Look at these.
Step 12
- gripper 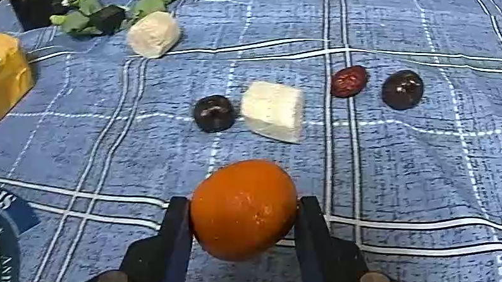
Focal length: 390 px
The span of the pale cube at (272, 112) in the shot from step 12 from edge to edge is 0.037 m.
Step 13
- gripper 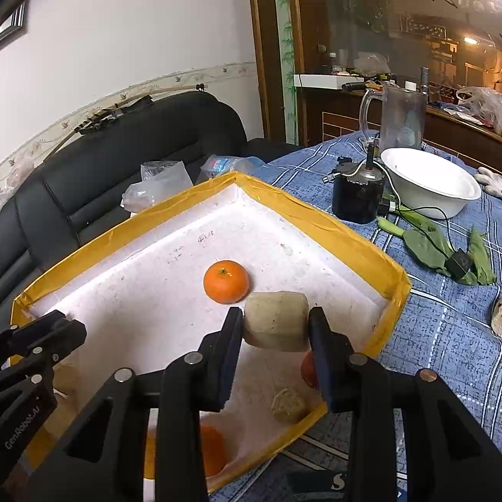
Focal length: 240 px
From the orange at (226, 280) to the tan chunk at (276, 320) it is 0.077 m.
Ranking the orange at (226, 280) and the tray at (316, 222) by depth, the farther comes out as the tray.
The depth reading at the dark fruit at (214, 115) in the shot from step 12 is 0.243 m.
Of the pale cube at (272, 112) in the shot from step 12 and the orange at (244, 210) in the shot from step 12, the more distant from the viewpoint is the pale cube.
